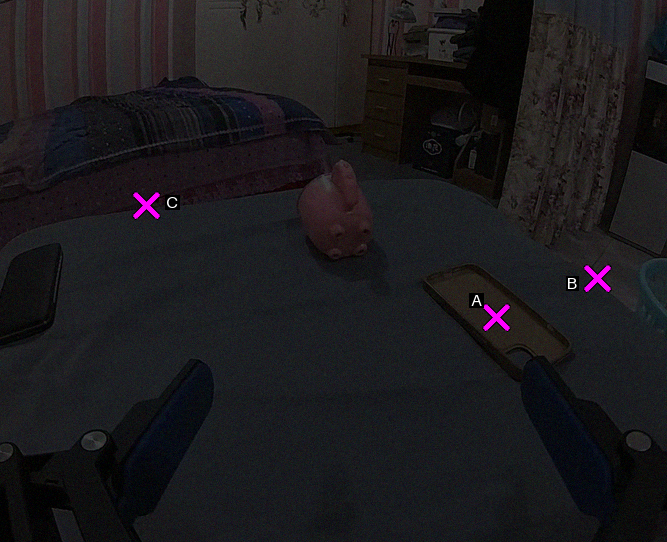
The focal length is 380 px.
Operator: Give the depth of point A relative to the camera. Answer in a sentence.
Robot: The range from the camera to point A is 31.9 cm.
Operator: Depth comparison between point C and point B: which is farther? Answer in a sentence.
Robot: As for point C and point B, the farther away is point B.
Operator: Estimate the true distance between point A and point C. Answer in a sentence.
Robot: A string stretched from point A to point C would measure 108.0 cm.
